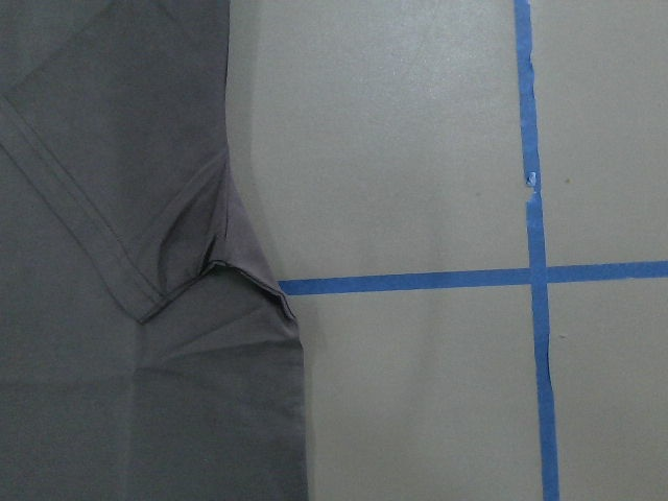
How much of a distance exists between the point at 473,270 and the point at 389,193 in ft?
0.231

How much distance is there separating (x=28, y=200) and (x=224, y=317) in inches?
5.82

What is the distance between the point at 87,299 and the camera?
0.305 metres

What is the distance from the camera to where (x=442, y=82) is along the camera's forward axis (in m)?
0.305

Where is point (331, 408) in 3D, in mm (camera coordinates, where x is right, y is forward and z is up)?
(-2, 299, -99)

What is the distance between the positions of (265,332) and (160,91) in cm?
16.8

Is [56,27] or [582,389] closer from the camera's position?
[582,389]

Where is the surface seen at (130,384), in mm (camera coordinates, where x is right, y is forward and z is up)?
(-127, 301, -85)

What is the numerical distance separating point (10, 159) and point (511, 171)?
0.320 metres

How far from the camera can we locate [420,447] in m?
0.296

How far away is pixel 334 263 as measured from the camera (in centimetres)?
30.3

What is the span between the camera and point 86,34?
0.313m

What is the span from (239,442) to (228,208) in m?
0.145

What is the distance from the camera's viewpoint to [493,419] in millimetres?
294

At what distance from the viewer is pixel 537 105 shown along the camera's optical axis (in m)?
0.301

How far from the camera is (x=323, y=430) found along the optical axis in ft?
0.981

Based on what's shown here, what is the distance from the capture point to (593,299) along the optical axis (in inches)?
11.59

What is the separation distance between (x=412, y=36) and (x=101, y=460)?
0.331m

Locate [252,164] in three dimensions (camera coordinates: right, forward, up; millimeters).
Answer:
(-53, 308, 54)
